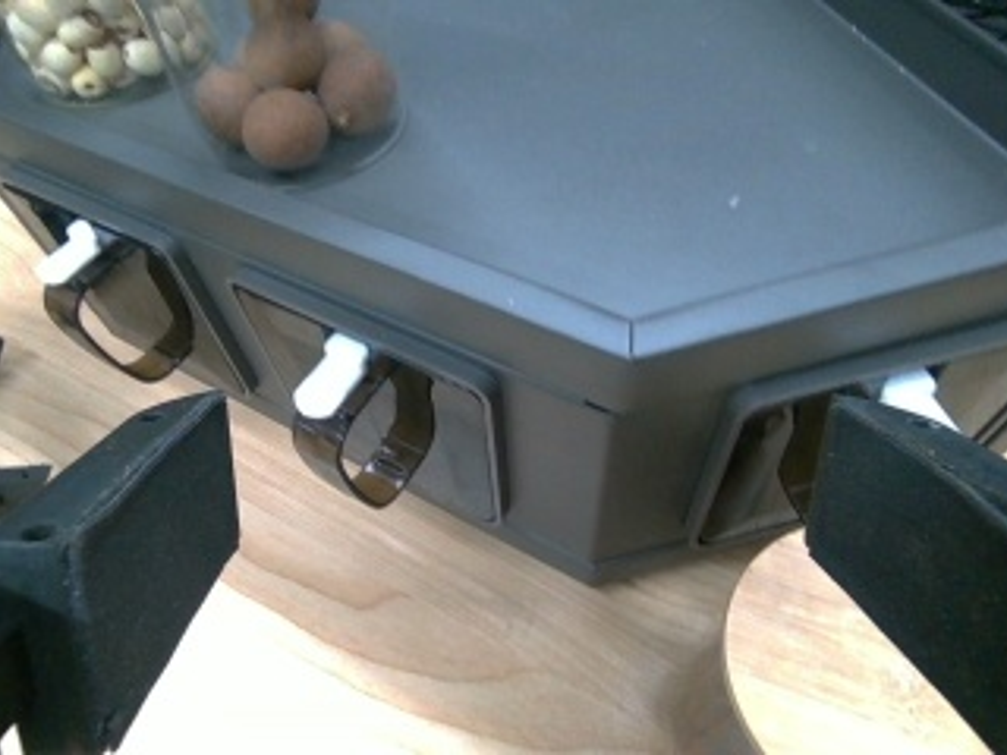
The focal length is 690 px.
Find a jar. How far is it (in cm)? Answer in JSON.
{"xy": [284, 77], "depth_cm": 17.0}
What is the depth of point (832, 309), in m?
0.13
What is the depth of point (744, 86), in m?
0.20
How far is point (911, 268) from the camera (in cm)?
13.2
